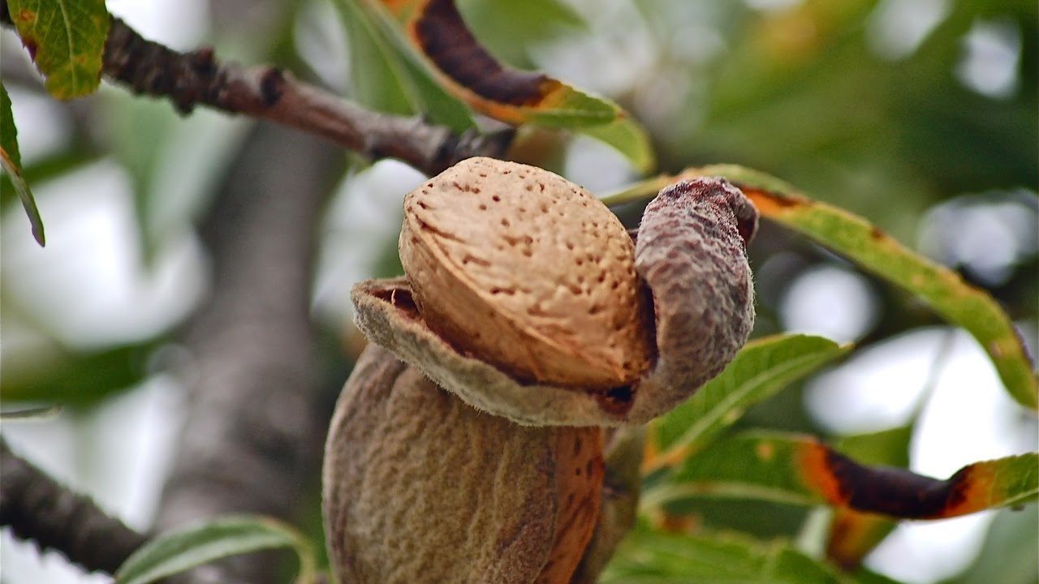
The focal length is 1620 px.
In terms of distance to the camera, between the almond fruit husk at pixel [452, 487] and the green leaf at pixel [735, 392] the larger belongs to the green leaf.
